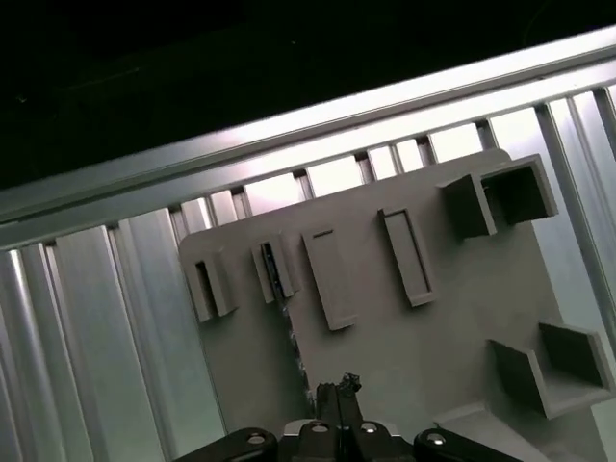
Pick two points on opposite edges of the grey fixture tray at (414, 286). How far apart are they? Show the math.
Physical size: about 20.8 cm
Edges: (218, 397), (556, 302)
Size in the image = sqrt((556 - 218)^2 + (397 - 302)^2) = 351 px
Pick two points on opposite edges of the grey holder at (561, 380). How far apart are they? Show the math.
Physical size: about 5.4 cm
Edges: (502, 386), (603, 350)
Size in the image = sqrt((603 - 502)^2 + (386 - 350)^2) = 107 px
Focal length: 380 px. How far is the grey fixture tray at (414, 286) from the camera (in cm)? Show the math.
Distance from the camera = focal length * physical size / size in the image = 380 * 20.8 / 351 = 22.5 cm
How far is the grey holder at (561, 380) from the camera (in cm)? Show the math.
Distance from the camera = focal length * physical size / size in the image = 380 * 5.4 / 107 = 19.2 cm
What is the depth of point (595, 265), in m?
0.235
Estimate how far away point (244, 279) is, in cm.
22.4
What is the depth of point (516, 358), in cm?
19.7
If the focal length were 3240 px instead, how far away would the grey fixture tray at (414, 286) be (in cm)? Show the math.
Distance from the camera = focal length * physical size / size in the image = 3240 * 20.8 / 351 = 192.0 cm
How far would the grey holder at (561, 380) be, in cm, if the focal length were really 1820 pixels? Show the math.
Distance from the camera = focal length * physical size / size in the image = 1820 * 5.4 / 107 = 91.9 cm
